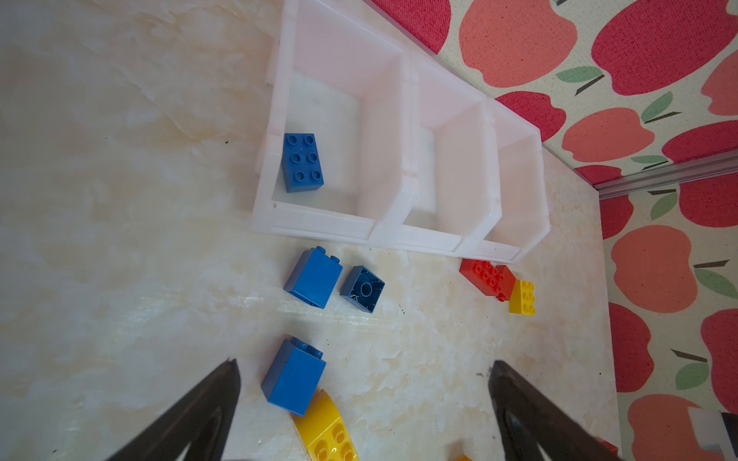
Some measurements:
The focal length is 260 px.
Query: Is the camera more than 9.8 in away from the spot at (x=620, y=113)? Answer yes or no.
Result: Yes.
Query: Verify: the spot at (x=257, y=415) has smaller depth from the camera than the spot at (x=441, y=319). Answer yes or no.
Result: Yes.
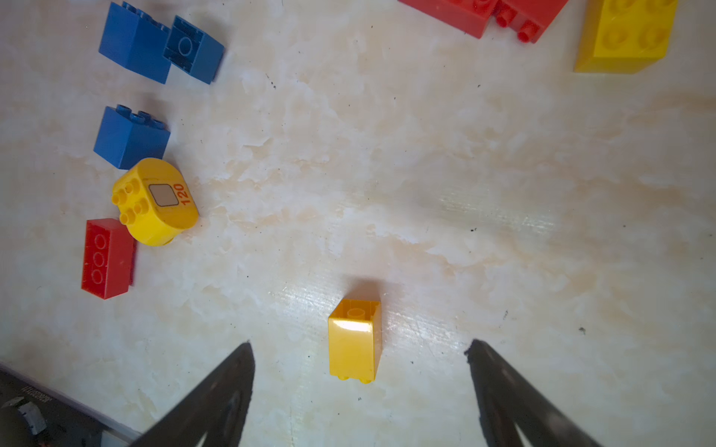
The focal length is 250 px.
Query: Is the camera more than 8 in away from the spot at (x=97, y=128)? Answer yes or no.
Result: Yes.
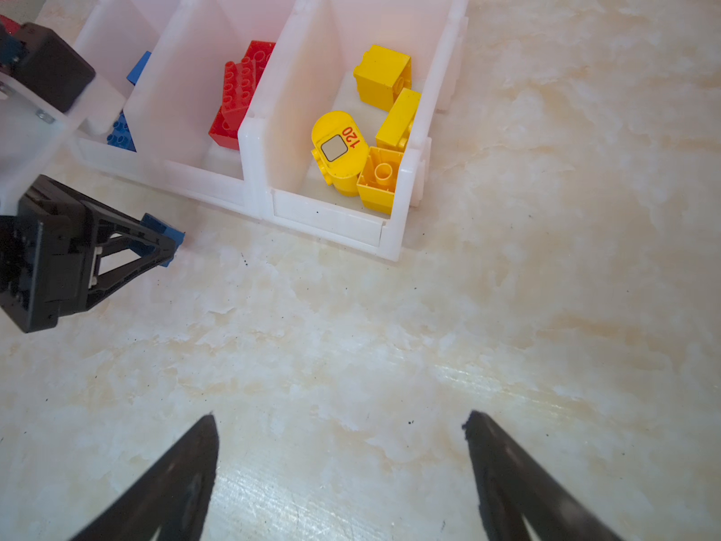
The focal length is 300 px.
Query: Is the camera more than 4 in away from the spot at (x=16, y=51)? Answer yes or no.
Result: Yes.
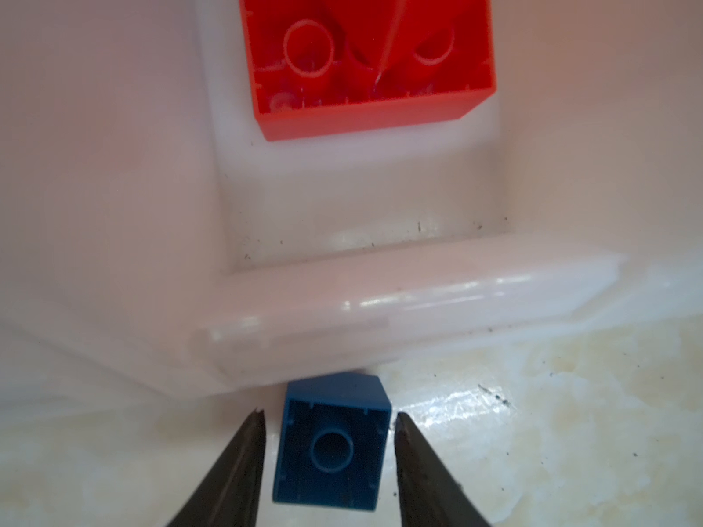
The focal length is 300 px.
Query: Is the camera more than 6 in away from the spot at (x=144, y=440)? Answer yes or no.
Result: No.
